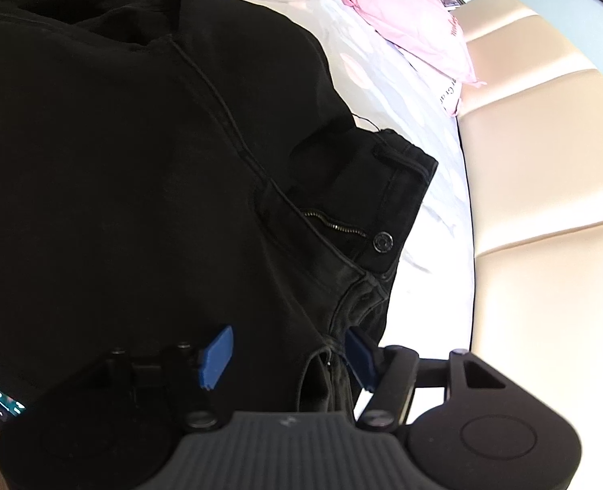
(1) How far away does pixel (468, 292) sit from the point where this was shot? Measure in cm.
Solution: 54.4 cm
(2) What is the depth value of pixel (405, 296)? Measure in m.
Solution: 0.393 m
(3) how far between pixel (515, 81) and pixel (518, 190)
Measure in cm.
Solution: 40.0 cm
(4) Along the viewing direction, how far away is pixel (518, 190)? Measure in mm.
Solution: 537 mm
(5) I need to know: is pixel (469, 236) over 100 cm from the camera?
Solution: no
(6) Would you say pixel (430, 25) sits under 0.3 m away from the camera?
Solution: no
